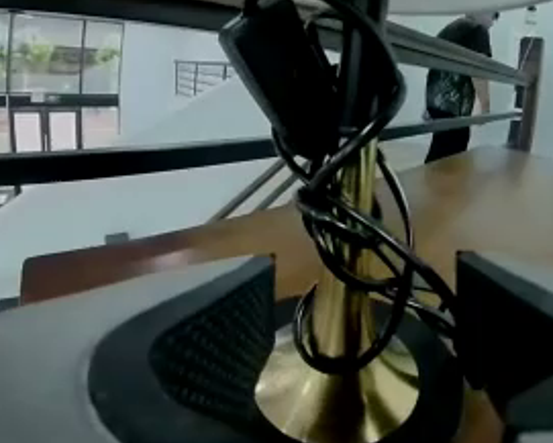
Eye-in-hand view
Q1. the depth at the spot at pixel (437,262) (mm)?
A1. 288 millimeters.

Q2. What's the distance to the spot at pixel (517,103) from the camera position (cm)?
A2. About 133.9 centimeters from the camera.

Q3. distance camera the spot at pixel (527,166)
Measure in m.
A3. Roughly 0.558 meters.

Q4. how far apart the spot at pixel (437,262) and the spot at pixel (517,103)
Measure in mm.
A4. The distance is about 1757 millimeters.

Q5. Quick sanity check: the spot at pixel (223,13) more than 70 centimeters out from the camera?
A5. No

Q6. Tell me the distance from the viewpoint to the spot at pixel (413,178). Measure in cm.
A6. 52.1 centimeters or so.

